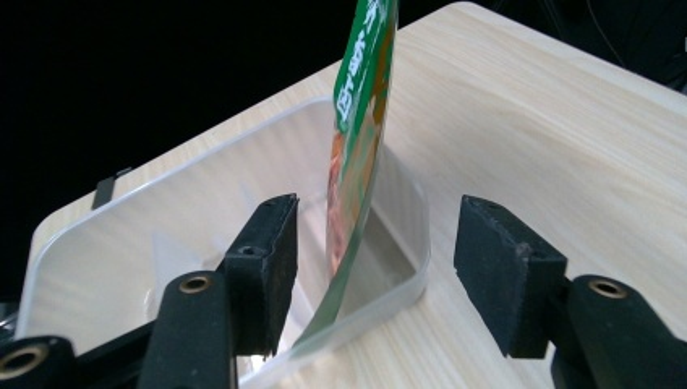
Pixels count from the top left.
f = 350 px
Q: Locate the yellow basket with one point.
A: no yellow basket visible
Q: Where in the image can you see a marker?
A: no marker in this image
